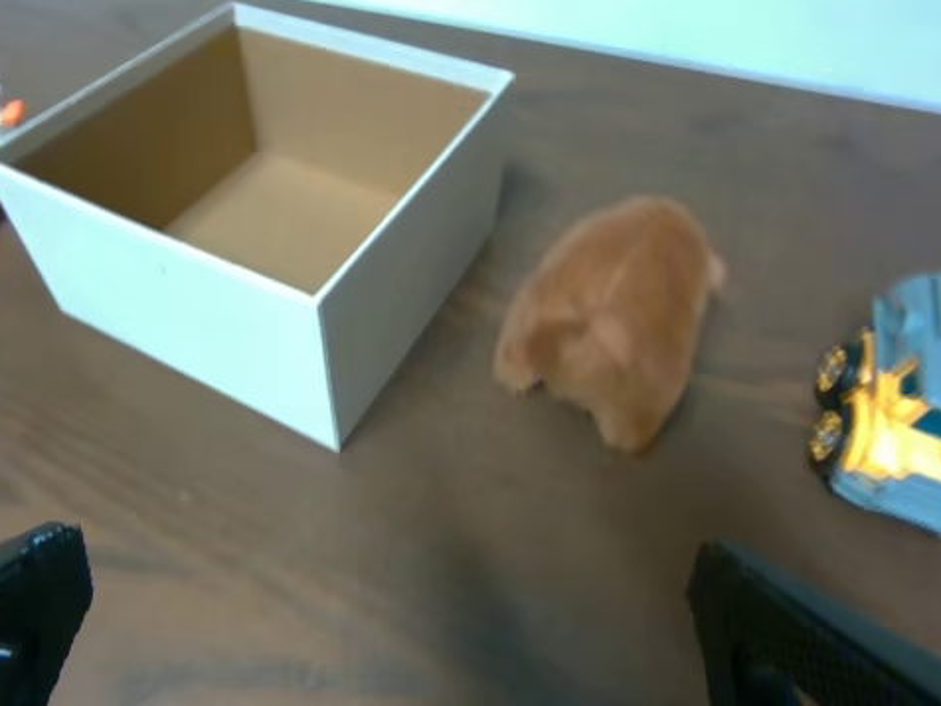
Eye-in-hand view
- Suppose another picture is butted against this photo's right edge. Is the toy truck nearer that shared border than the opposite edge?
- yes
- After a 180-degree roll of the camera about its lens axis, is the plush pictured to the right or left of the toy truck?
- right
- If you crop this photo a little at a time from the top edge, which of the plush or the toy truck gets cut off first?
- the plush
